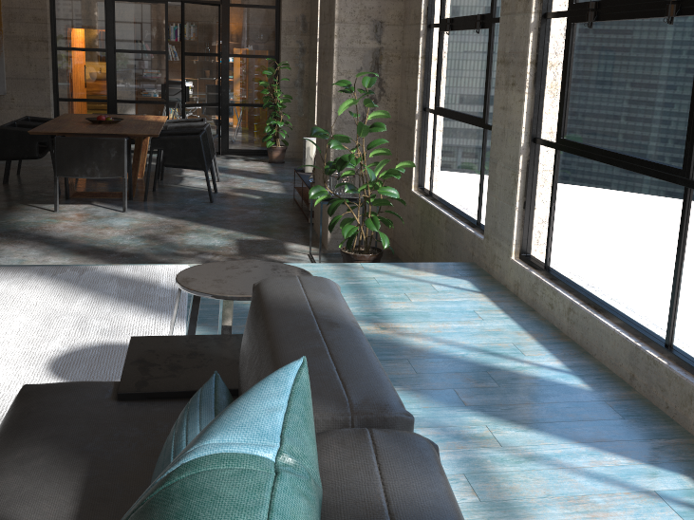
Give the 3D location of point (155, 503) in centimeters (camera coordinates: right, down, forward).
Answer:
(-19, 25, 86)

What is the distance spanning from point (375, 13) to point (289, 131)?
21.4ft

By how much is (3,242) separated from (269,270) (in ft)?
16.3

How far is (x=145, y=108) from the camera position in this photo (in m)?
13.0

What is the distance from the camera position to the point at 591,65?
3.70 metres

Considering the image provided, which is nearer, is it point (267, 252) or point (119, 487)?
point (119, 487)

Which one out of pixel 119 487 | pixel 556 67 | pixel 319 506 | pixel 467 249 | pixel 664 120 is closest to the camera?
pixel 319 506

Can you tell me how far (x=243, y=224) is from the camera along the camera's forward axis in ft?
26.8

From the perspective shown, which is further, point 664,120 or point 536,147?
point 536,147

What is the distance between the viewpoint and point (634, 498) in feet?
7.90

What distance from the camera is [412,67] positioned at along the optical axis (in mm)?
6594

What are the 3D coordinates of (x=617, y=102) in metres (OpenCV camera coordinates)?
(1.13, -0.65, 3.47)

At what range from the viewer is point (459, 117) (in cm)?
561

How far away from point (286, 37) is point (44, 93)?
12.1 feet

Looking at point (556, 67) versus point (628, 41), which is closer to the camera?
point (628, 41)

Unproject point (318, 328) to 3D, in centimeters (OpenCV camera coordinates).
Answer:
(-5, 13, 163)

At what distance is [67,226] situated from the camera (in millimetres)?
7809

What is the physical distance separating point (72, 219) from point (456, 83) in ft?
13.8

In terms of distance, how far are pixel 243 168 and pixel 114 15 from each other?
3.17 meters

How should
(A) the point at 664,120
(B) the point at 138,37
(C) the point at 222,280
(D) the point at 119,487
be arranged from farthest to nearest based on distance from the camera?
(B) the point at 138,37, (A) the point at 664,120, (C) the point at 222,280, (D) the point at 119,487

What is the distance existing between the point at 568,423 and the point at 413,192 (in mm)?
3876

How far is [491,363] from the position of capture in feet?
11.2

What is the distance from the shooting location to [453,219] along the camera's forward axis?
18.2 feet
